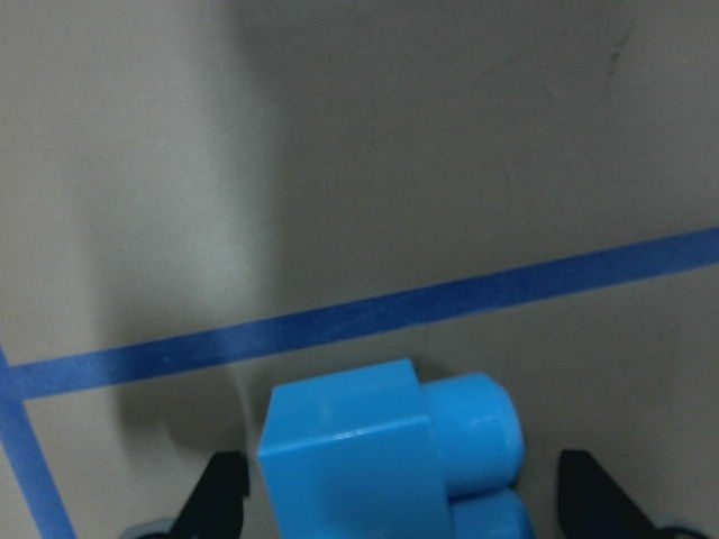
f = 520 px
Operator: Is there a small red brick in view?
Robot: no
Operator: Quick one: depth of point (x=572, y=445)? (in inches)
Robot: 5.9 inches
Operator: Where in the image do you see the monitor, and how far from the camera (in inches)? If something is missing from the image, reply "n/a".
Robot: n/a
